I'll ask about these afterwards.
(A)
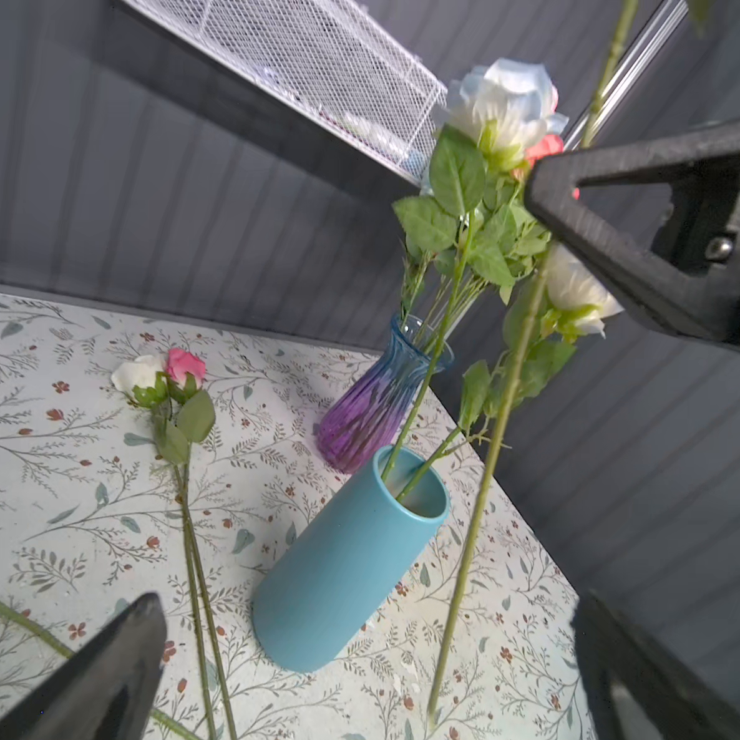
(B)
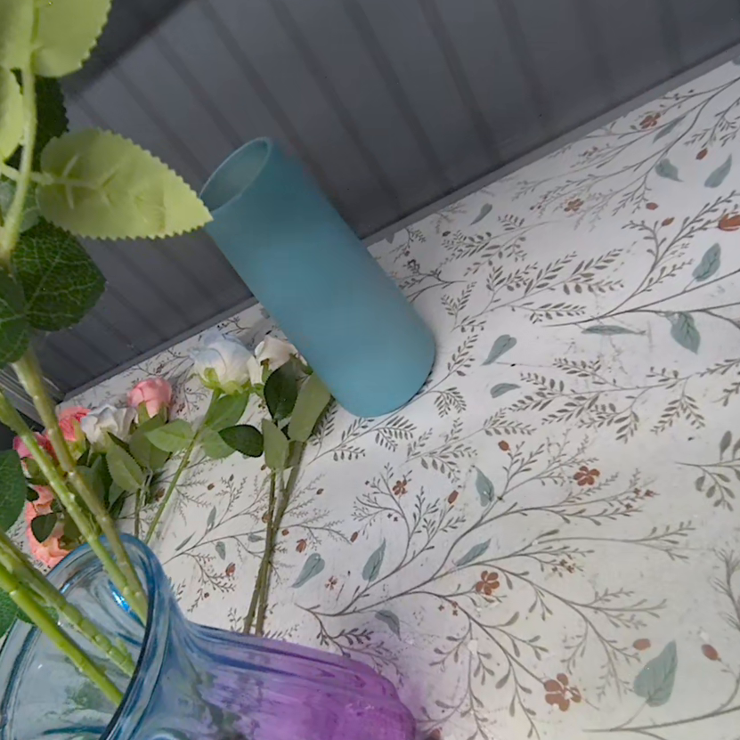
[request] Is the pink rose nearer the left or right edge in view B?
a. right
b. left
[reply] b
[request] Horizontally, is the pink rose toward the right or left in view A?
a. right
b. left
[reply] b
